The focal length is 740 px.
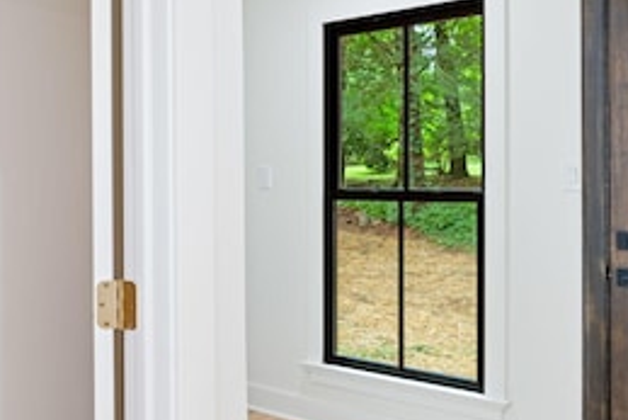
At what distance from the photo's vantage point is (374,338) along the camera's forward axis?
12.7 ft

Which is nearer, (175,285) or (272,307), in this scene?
(175,285)

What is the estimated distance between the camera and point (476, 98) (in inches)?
136

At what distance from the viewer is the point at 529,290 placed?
10.7 ft

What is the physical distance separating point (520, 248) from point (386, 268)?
740mm

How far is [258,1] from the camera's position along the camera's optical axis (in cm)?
408

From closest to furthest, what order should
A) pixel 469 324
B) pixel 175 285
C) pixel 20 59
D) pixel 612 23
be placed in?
1. pixel 175 285
2. pixel 20 59
3. pixel 612 23
4. pixel 469 324

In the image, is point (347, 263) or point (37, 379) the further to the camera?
point (347, 263)

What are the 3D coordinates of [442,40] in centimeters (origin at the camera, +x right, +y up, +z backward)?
(60, 81, -356)

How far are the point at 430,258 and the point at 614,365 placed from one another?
941mm

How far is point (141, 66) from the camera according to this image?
4.20ft

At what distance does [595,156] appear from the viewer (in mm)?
3049

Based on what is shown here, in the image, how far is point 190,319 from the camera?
1.31 meters

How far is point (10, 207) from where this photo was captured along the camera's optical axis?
217cm

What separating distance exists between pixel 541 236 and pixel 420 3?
1208 mm

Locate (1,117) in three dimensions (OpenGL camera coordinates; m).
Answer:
(-0.94, 0.28, -2.14)

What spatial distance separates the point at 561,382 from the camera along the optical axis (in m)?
3.20

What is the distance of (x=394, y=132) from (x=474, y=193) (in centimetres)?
52

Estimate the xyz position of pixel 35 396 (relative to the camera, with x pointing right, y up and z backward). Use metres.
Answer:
(-0.88, -0.58, -2.26)

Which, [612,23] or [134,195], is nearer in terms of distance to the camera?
[134,195]

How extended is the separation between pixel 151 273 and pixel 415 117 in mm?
2567

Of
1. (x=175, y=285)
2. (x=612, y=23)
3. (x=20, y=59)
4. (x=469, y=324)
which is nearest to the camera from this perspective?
(x=175, y=285)

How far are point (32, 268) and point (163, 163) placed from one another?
46.5 inches
